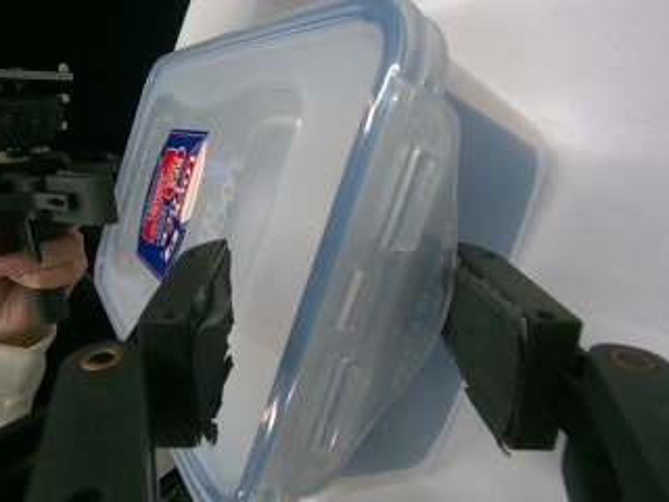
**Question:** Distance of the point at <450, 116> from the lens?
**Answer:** 8.7 centimeters.

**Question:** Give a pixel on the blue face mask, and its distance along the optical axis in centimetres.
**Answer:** Can't see any blue face mask.

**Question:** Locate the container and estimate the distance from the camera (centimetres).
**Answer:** <274, 157>, 11.3 centimeters

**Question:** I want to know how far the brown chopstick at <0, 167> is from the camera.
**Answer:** Not in view.

